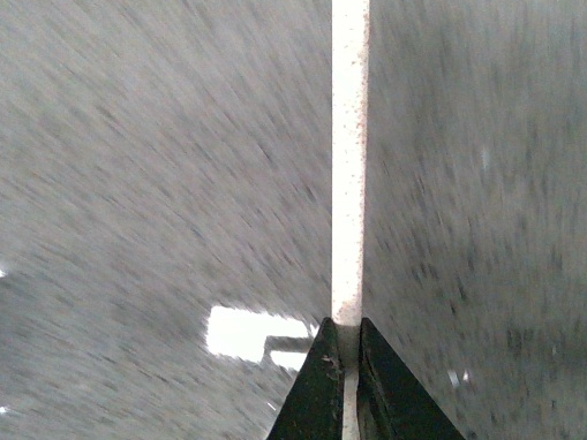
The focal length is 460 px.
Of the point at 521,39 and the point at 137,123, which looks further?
the point at 137,123

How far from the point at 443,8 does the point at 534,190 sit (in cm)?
6.6

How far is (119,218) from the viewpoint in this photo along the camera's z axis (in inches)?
6.85

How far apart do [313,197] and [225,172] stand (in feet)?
0.110

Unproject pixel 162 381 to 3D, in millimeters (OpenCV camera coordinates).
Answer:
(-48, 59, 166)

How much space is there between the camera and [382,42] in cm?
15.3

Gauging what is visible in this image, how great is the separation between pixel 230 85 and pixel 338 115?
93 millimetres

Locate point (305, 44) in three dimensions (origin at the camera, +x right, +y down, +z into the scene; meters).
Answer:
(0.004, -0.061, 0.160)

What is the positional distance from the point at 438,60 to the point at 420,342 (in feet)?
0.300

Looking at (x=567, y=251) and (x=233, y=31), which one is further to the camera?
(x=233, y=31)

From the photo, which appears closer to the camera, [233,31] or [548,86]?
[548,86]

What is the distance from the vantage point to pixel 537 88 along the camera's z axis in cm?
14.2

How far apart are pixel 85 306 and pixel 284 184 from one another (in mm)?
90

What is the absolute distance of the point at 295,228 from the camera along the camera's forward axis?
15.8cm

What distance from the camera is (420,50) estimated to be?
0.494 ft

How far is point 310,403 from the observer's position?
0.073 metres

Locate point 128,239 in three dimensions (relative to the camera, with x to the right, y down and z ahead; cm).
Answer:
(-6.2, 0.7, 17.3)

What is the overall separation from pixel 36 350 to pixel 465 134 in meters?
0.178

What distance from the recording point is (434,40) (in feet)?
0.492

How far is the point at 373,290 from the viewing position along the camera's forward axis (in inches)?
5.91

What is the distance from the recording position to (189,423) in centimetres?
16.3
